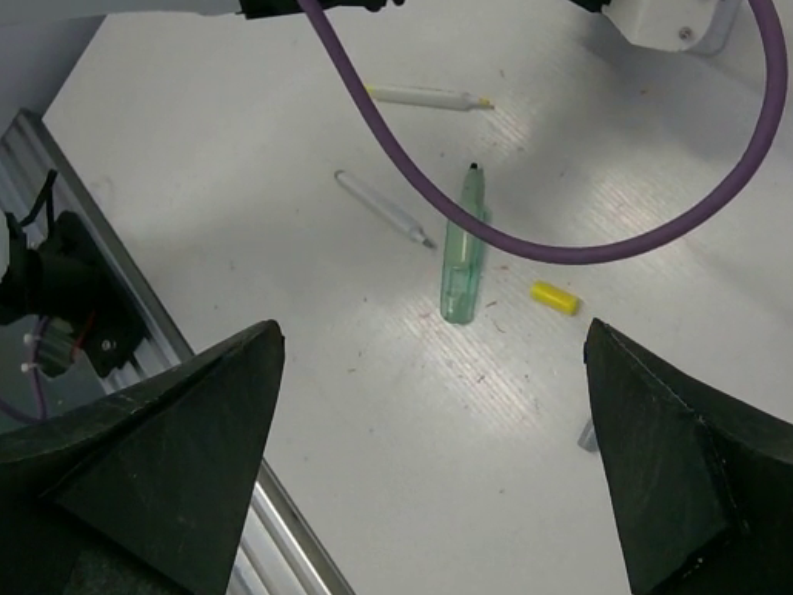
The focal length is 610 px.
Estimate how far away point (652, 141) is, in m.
0.395
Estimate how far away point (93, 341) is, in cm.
59.1
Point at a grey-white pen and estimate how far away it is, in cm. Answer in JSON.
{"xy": [364, 191], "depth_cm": 48.5}
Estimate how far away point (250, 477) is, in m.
0.127
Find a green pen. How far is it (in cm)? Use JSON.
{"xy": [462, 248], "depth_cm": 43.0}
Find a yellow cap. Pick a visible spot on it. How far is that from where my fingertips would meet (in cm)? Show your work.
Where the fingertips would meet: at (430, 337), depth ≈ 14.9 cm
Yellow cap: at (548, 295), depth ≈ 40.1 cm
Forward = object depth - fingertip depth = 40.1 - 14.9 = 25.2 cm
Right of the fingertips ≈ 6.9 cm
Down from the fingertips ≈ 0.3 cm
Distance = sqrt(forward^2 + right^2 + down^2) = sqrt(25.2^2 + 6.9^2 + 0.3^2) = 26.1 cm
